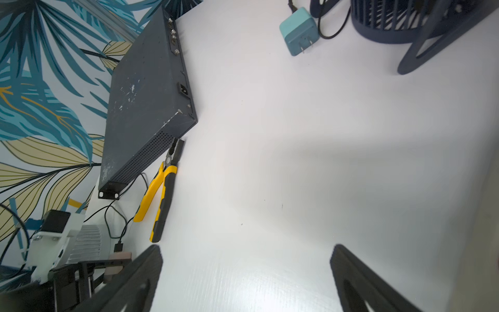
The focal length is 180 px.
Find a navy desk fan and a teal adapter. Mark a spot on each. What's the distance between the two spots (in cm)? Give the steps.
Navy desk fan: at (387, 21), depth ≈ 18.3 cm
Teal adapter: at (299, 27), depth ≈ 23.4 cm
Offset across the image ≈ 8.2 cm
Depth offset = 23.4 - 18.3 = 5.1 cm
Total distance = sqrt(offset across the image^2 + depth offset^2) = sqrt(8.2^2 + 5.1^2) = 9.7 cm
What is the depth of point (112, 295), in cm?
6.3
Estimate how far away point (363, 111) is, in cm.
18.7
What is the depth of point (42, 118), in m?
0.494
